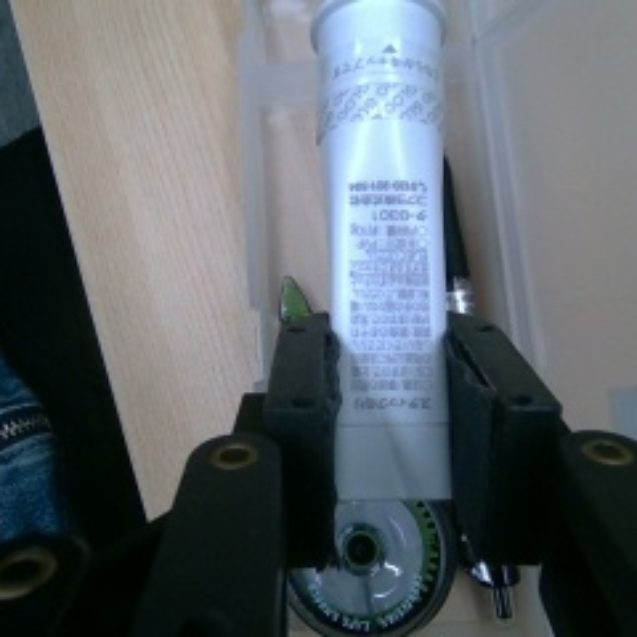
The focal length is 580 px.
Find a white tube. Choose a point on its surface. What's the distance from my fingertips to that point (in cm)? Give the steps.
Where the fingertips would meet: at (381, 352), depth ≈ 11.2 cm
White tube: at (378, 35), depth ≈ 9.6 cm
Ahead = object depth - fingertip depth = 9.6 - 11.2 = -1.6 cm
Right of the fingertips ≈ -0.2 cm
Down from the fingertips ≈ -5.4 cm
Distance = sqrt(ahead^2 + right^2 + down^2) = sqrt((-1.6)^2 + (-0.2)^2 + (-5.4)^2) = 5.6 cm
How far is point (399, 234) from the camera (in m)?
0.093
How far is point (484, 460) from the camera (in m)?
0.075
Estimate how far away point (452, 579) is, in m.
0.151
